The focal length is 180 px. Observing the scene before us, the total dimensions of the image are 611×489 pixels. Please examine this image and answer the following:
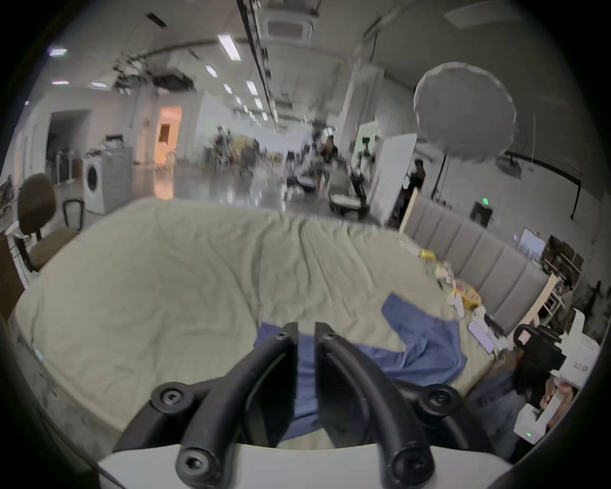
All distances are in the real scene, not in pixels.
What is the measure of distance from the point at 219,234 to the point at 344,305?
537 millimetres

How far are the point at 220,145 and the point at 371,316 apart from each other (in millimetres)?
6483

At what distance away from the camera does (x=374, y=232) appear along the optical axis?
118.9 centimetres

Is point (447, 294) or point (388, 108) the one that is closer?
point (447, 294)

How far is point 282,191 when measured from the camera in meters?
4.012

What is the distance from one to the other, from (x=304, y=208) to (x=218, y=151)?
422.6 cm

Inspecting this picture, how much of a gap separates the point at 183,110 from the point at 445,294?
8301mm

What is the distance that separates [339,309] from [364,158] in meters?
2.803

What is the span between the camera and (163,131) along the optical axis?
4.525 meters

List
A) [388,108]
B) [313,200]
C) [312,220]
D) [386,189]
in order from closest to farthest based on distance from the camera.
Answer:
[312,220] → [386,189] → [313,200] → [388,108]

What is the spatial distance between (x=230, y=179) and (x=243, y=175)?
0.824m

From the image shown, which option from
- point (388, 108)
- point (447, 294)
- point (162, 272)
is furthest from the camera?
point (388, 108)

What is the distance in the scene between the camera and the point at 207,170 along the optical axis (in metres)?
4.566

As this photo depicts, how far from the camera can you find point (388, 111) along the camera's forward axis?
5.103 meters

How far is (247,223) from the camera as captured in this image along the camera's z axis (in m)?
0.821

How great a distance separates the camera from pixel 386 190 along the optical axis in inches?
121.28

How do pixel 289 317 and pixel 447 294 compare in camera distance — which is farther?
pixel 447 294

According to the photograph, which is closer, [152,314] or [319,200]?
[152,314]

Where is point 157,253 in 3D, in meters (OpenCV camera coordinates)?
(-0.485, 0.026, 0.463)

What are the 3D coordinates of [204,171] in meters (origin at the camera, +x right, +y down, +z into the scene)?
(-2.906, -2.108, 4.400)

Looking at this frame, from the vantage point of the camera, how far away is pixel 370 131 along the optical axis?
140.00 inches

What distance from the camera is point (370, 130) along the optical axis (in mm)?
3560

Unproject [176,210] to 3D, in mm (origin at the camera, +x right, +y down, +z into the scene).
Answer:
(-657, -176, 764)
